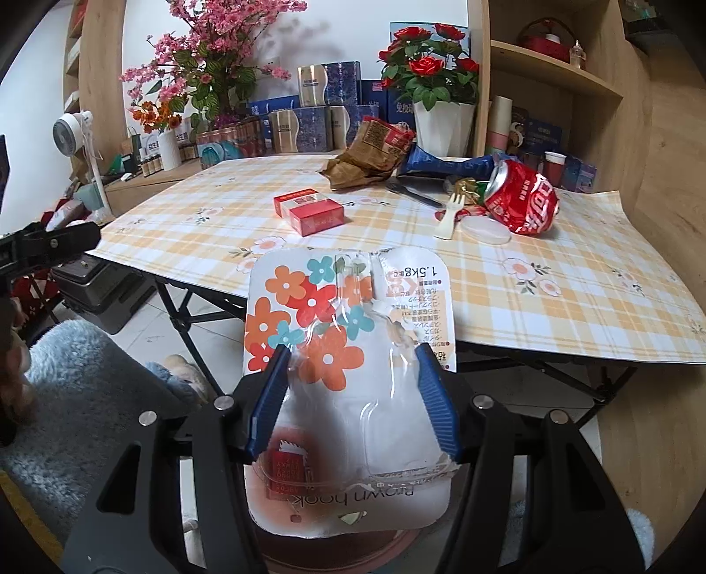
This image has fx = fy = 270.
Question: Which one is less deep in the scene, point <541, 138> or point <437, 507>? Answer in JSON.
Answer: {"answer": "point <437, 507>"}

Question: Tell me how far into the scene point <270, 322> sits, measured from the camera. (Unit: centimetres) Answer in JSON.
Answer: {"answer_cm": 13.6}

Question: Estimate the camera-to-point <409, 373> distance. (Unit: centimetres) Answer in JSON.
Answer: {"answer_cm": 12.2}

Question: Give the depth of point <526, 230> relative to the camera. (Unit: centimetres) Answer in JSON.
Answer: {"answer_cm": 29.5}

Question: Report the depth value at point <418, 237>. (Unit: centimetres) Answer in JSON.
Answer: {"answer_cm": 29.0}

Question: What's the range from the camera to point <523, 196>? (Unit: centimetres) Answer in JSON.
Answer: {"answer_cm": 29.6}

